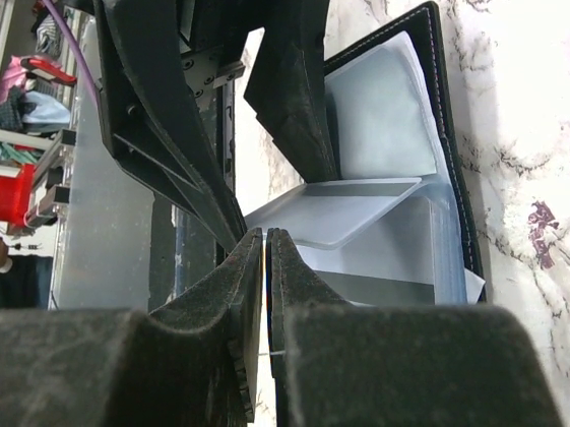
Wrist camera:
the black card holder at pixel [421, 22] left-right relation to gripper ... Right.
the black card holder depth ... 7 inches.
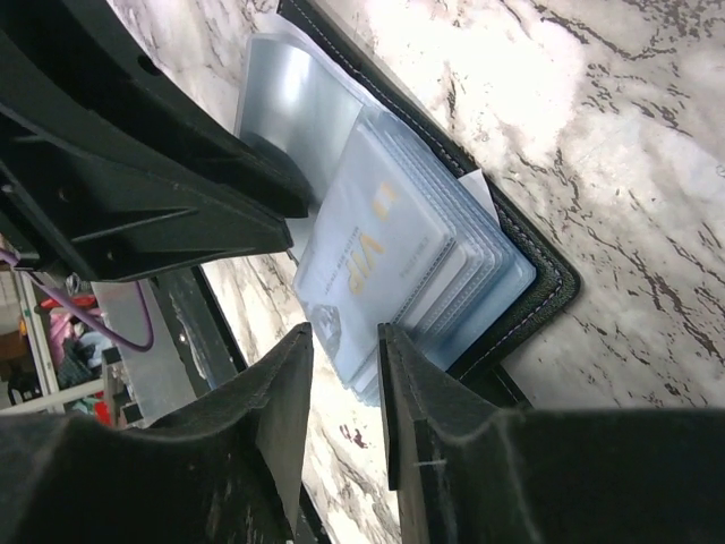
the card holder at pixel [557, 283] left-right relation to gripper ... Right.
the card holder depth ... 5 inches.
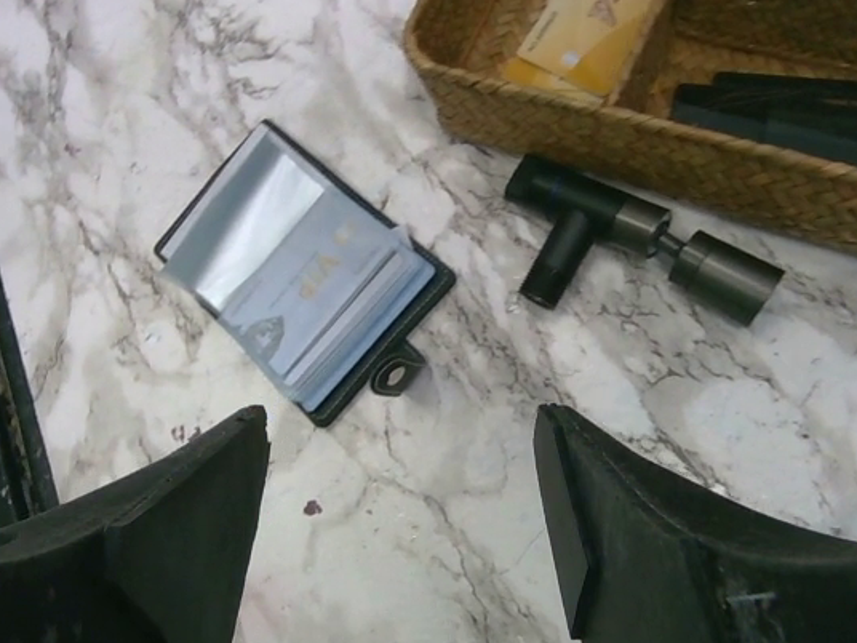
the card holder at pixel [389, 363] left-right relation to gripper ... Left.
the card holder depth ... 12 inches.
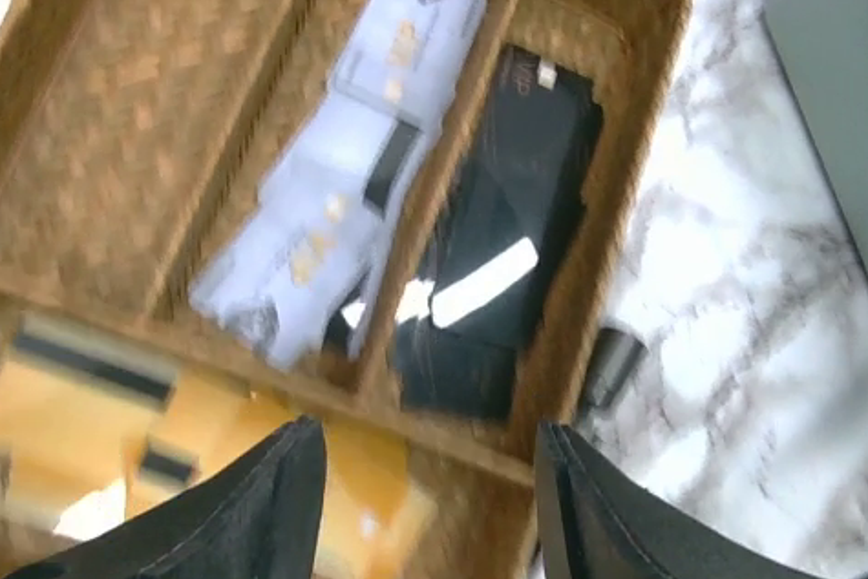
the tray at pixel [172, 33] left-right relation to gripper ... Left.
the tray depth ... 13 inches.
